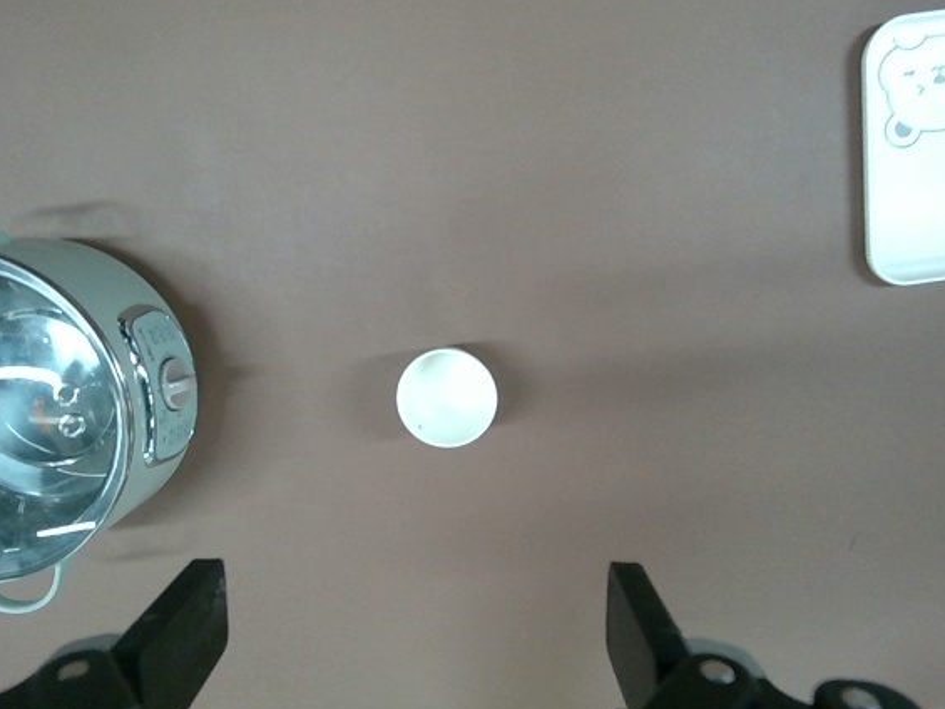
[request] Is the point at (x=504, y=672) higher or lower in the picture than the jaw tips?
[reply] lower
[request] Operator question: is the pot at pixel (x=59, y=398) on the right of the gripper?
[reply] no
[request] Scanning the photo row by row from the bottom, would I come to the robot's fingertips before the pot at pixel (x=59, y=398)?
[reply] yes
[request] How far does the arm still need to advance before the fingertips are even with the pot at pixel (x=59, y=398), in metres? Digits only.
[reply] 0.329
